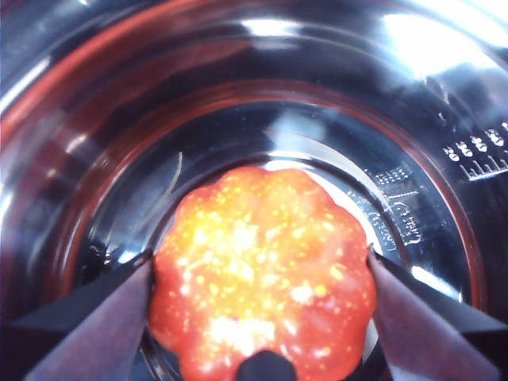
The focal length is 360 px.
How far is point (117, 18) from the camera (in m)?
0.10
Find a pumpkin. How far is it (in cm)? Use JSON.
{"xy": [262, 278], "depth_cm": 9.6}
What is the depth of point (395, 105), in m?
0.14
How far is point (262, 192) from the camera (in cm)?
11.0
